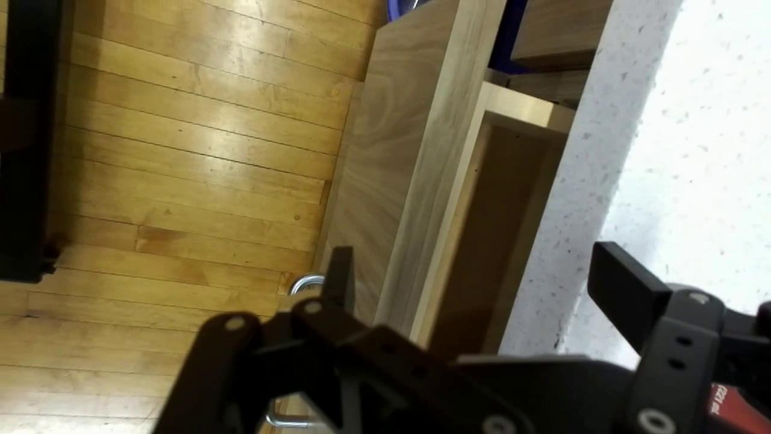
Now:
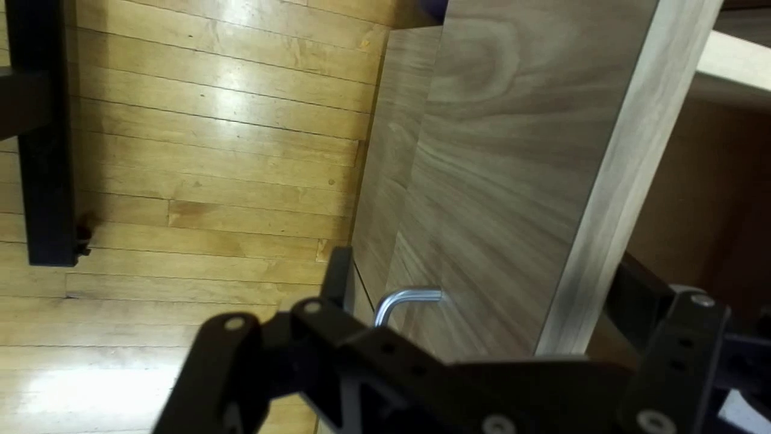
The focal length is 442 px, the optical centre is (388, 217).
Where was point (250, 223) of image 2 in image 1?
[216, 253]
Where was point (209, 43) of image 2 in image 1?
[191, 84]
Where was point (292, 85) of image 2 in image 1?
[265, 126]
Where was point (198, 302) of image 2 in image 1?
[157, 328]
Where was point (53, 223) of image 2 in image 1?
[23, 240]
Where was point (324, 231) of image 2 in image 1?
[287, 264]
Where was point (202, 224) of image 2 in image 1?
[169, 251]
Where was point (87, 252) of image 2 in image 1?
[52, 270]
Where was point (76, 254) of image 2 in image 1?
[41, 272]
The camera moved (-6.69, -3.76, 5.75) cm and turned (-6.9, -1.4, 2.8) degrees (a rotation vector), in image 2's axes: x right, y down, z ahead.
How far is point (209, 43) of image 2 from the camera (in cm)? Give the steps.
Same point in image 1: (191, 84)
Lens distortion: small
Without the rotation = (191, 84) rotated by (6.9, 1.4, -2.8) degrees = (188, 35)
Parallax in x = 188 - 209 = -21 px
Pixels from centre = 188 - 388 = -200 px
Depth = (focal length * move right - pixels from centre * move ahead) / parallax = (442 * (-6.69) - (-200) * 5.75) / (-21) = (-2956.98 - (-1150)) / (-21) = -1806.98 / (-21) = 86.0 cm
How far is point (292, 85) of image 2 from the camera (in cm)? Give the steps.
Same point in image 1: (265, 126)
Lens distortion: small
Without the rotation = (265, 126) rotated by (6.9, 1.4, -2.8) degrees = (267, 76)
Parallax in x = 267 - 292 = -25 px
Pixels from centre = 267 - 388 = -121 px
Depth = (focal length * move right - pixels from centre * move ahead) / parallax = (442 * (-6.69) - (-121) * 5.75) / (-25) = (-2956.98 - (-695.75)) / (-25) = -2261.23 / (-25) = 90.4 cm
